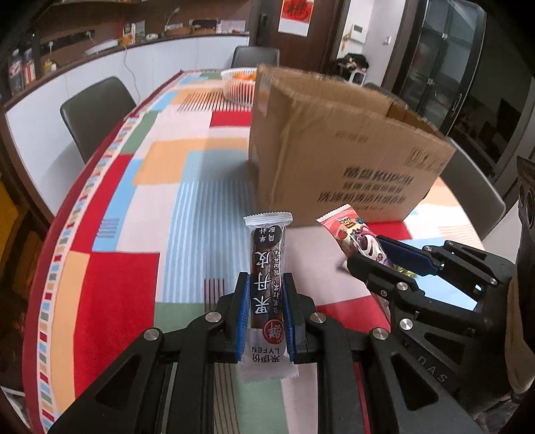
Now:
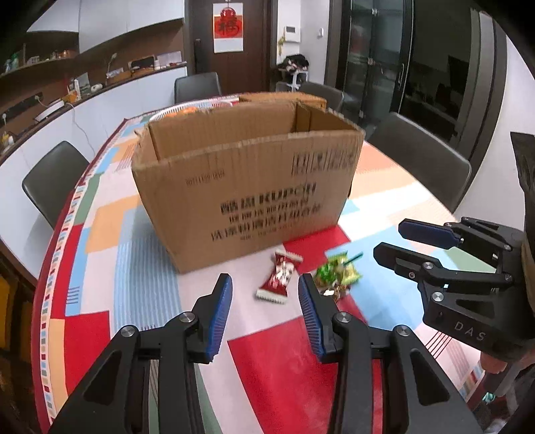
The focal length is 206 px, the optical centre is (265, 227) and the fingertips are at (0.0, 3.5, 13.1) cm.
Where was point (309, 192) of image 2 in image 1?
[405, 184]
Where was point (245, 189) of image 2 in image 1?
[371, 161]
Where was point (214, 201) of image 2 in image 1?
[345, 162]
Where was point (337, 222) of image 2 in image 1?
[403, 219]
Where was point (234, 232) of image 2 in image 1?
[339, 198]
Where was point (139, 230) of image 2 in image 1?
[209, 173]
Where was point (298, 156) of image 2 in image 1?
[415, 149]
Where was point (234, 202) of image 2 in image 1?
[358, 169]
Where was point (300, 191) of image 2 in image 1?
[401, 180]
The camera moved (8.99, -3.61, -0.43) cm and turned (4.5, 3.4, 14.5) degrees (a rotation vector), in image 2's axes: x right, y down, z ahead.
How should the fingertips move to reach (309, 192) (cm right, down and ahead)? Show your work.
Same point in image 1: (405, 184)
Lens distortion: too large to triangulate
Depth by eye: about 21.7 cm
Right of the camera: about 4.8 cm
Down from the camera: about -3.7 cm
Offset = (right, down, depth) - fingertips = (4.8, -3.7, 21.7) - (0.0, 3.5, 13.1) = (4.8, -7.2, 8.6) cm
Would the fingertips close on that exact spot? no
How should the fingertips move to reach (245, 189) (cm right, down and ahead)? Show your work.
Same point in image 1: (371, 161)
Lens distortion: too large to triangulate
Depth by eye: about 18.1 cm
Right of the camera = (x - centre x) * depth / focal length = (245 - 265) * 18.1 / 206 = -1.8 cm
Down from the camera = (y - centre y) * depth / focal length = (189 - 227) * 18.1 / 206 = -3.3 cm
Offset = (right, down, depth) - fingertips = (-1.8, -3.3, 18.1) - (0.0, 3.5, 13.1) = (-1.8, -6.8, 5.0) cm
Would the fingertips close on that exact spot? no
